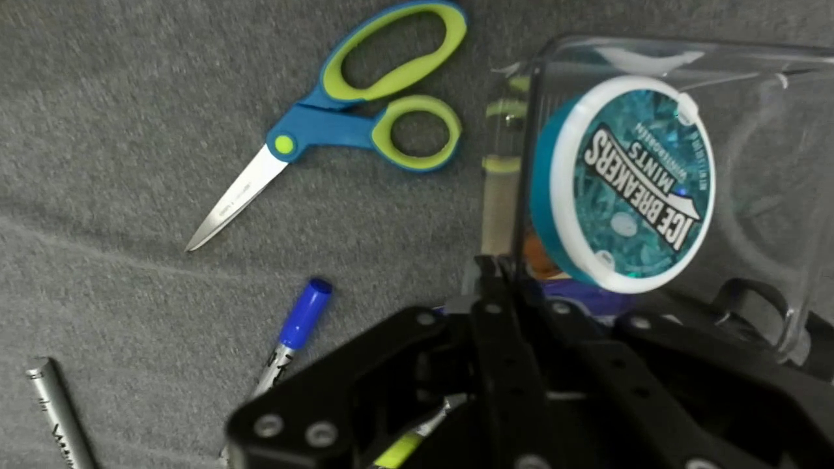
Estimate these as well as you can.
Query: How wide does the round mint container at (623, 167) measure in centimeters?
Result: 6.8 cm
Query: Estimate depth: the round mint container at (623, 167). Give it in centimeters.
Result: 16.4 cm
